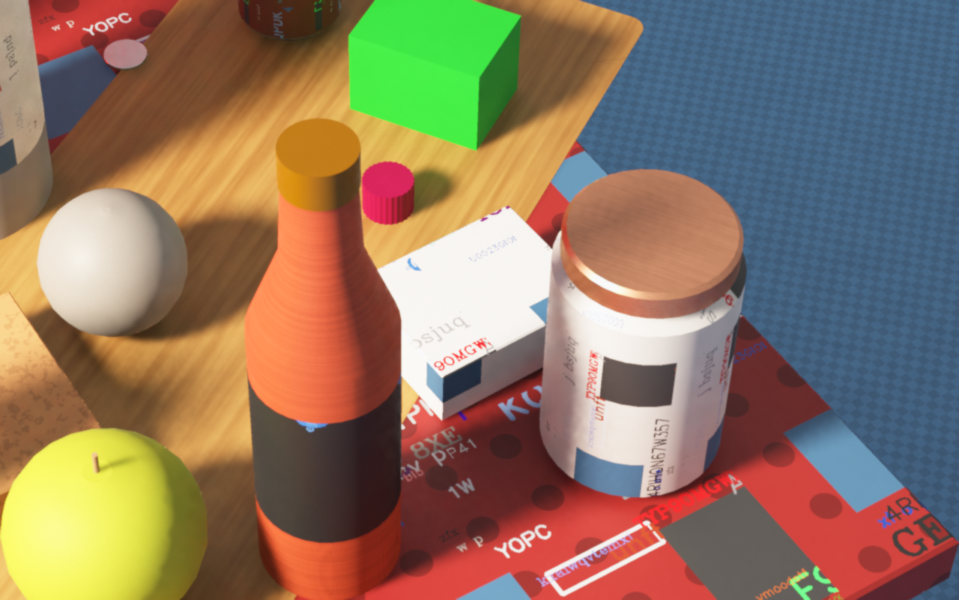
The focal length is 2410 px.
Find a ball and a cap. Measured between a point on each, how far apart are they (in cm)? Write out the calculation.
Ball: pixel (112, 262), depth ~ 104.6 cm
Cap: pixel (387, 193), depth ~ 113.6 cm
Difference in the image plane ~ 12.1 cm
Depth difference = 113.6 - 104.6 = 9.0 cm
Total distance = sqrt(difference in the image plane**2 + depth difference**2) = sqrt(12.1**2 + 9.0**2) = 15.1 cm
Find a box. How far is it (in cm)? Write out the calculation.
Pixel: (472, 310)
Opposite edges: (440, 238), (511, 382)
Size in pixels = sqrt((511 - 440)**2 + (382 - 238)**2) = 161 px
True size ~ 7.6 cm
Depth = focal length * true size / size in pixels = 2410 * 7.6 / 161 = 113.8 cm
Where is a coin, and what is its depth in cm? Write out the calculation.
Pixel: (125, 55)
Opposite edges: (103, 55), (147, 55)
Size in pixels = 147 - 103 = 44 px
True size ~ 2.2 cm
Depth = focal length * true size / size in pixels = 2410 * 2.2 / 44 = 120.5 cm
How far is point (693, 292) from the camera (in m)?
0.948
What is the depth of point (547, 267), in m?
1.090
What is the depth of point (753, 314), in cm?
212.5
